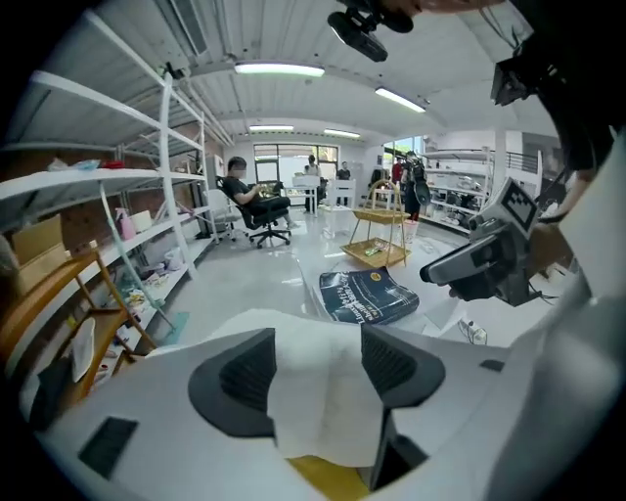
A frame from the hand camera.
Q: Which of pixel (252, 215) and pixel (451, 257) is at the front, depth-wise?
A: Pixel (451, 257)
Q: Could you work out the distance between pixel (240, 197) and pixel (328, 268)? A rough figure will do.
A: 159 cm
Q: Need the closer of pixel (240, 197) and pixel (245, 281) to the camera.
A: Pixel (245, 281)
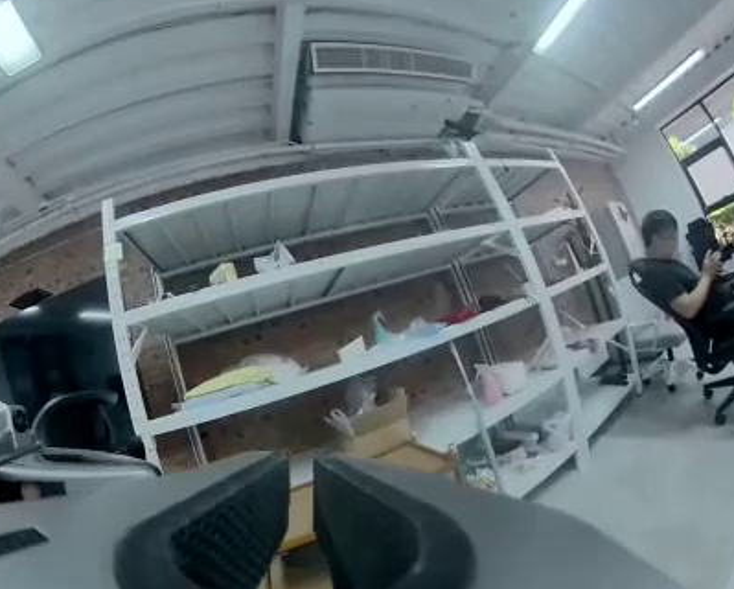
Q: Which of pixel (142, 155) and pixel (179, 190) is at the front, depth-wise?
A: Pixel (142, 155)
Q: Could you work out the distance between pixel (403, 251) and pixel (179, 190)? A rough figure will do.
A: 170 cm
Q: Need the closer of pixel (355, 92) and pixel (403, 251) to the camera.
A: Pixel (403, 251)
